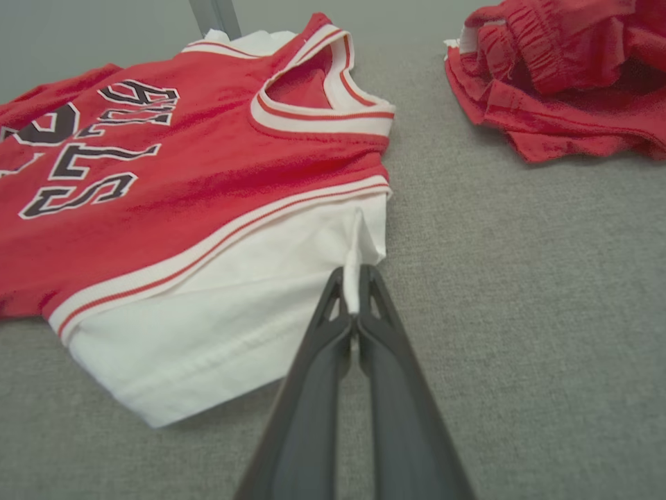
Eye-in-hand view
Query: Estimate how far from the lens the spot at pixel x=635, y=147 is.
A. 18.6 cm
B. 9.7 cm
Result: A
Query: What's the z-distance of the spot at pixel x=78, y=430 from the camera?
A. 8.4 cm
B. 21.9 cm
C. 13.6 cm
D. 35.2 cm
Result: C
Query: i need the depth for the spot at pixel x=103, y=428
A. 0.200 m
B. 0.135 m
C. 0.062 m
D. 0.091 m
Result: B
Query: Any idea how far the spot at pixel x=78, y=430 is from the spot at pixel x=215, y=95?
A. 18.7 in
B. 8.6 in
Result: B
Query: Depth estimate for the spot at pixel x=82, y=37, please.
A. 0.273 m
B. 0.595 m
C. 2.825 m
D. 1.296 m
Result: B
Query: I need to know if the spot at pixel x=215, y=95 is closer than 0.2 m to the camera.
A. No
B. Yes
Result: A
